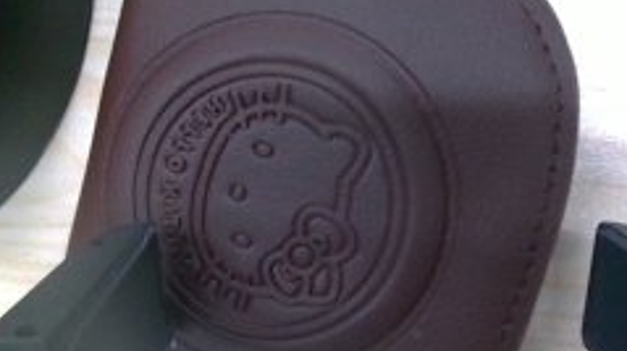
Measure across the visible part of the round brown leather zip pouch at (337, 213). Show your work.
Real size ≈ 8.1 cm
Endpoints: (92, 161), (546, 258)
Size in pixels = √((546 - 92)² + (258 - 161)²) = 464 px
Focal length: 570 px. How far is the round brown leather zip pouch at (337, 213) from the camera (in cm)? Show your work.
Depth = focal length × real size / size in pixels = 570 × 8.1 / 464 = 10.0 cm
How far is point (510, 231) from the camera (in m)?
0.092
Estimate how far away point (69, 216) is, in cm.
13.6
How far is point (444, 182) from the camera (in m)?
0.093
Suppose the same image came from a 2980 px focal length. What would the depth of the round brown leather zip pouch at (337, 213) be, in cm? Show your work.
Depth = focal length × real size / size in pixels = 2980 × 8.1 / 464 = 52.0 cm
